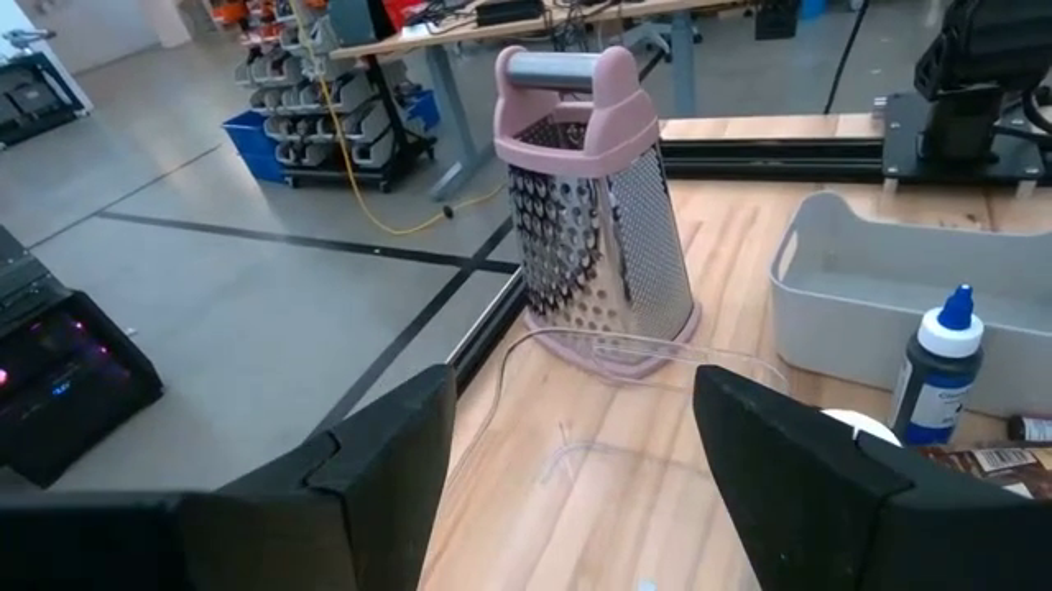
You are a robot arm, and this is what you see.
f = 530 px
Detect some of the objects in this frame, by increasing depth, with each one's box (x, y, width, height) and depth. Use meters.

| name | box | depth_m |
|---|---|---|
| blue glue bottle | [888, 284, 97, 161] | 0.292 |
| brown snack wrapper | [916, 442, 136, 57] | 0.294 |
| wooden workbench | [421, 115, 631, 476] | 0.375 |
| clear plastic bag | [421, 328, 366, 263] | 0.380 |
| gray plastic bin | [771, 192, 281, 225] | 0.449 |
| wooden workbench | [330, 0, 411, 59] | 2.047 |
| blue plastic bin | [408, 90, 33, 41] | 3.210 |
| blue plastic bin | [224, 110, 60, 72] | 3.270 |

